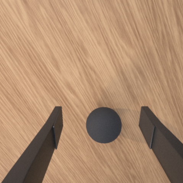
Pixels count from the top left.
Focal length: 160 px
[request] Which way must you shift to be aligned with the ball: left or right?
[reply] Right
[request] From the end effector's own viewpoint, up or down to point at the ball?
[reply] Down
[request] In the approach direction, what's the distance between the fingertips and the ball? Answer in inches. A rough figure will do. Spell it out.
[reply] Three inches
